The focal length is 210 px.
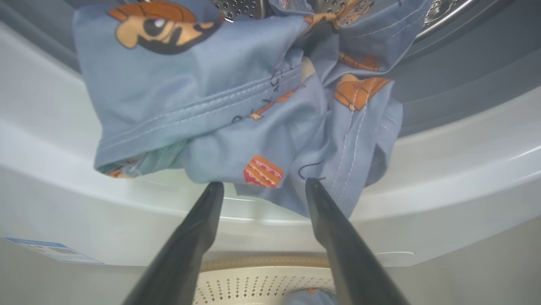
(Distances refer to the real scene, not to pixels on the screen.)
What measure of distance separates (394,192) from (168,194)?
16.6 cm

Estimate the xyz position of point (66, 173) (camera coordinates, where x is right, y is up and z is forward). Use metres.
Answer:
(-0.119, -0.015, 0.118)

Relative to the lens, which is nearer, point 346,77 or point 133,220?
point 346,77

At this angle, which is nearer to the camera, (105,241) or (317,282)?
(105,241)

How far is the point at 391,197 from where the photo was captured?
15.8 cm

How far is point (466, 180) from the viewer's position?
137 millimetres

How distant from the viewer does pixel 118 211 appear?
146 millimetres

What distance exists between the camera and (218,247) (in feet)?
0.73

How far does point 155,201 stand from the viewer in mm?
146

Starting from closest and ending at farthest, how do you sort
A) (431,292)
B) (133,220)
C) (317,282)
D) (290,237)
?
(133,220) < (290,237) < (317,282) < (431,292)

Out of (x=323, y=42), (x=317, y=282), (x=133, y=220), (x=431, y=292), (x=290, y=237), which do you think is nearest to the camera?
(x=323, y=42)

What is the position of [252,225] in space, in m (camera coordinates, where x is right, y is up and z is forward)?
(-0.014, -0.065, 0.175)

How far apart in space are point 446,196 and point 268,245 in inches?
6.28

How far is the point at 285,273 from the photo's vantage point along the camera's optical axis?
252 mm

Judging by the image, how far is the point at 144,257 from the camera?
25.2cm

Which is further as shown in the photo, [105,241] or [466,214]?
[105,241]

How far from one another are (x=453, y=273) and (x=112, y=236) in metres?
0.53

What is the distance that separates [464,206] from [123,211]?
0.25 metres

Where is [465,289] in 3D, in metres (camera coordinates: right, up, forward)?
(0.347, -0.250, 0.346)

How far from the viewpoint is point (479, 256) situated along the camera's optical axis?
0.39 meters

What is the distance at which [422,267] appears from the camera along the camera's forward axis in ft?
1.19

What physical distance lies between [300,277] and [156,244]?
0.17m

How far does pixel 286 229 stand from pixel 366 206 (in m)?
0.07
